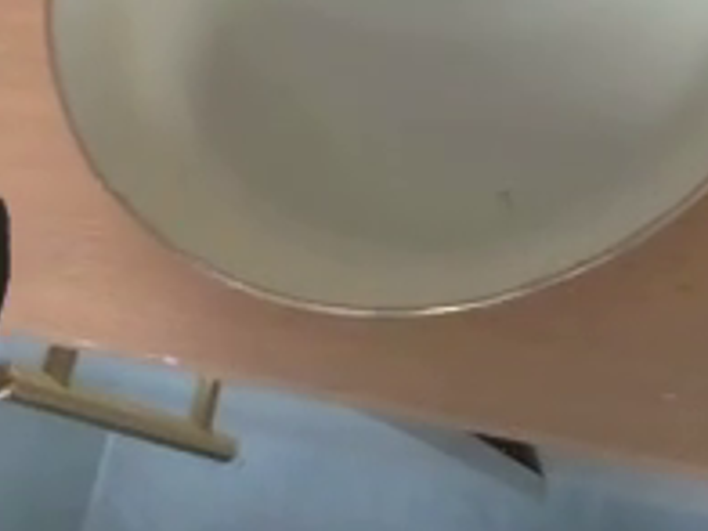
Query: The surface at x=341, y=1 or the surface at x=633, y=496: which one is nearer the camera?
Result: the surface at x=341, y=1
Query: Say which is nearer to the lens: the surface at x=384, y=157 or the surface at x=489, y=298.
Result: the surface at x=489, y=298
Query: What's the camera's distance to the surface at x=77, y=200?
Result: 25.8 cm
Query: At what distance from the camera does the surface at x=59, y=294 appear?
Result: 25.1 cm
Query: What's the camera depth reading for the surface at x=272, y=106?
Result: 24.9 cm
Query: Report the point-to-point distance between the surface at x=384, y=157 and the surface at x=77, y=200.
Result: 6.9 cm
Query: Measure how far the surface at x=633, y=496 and the surface at x=341, y=1 are from each other.
Result: 74.9 cm
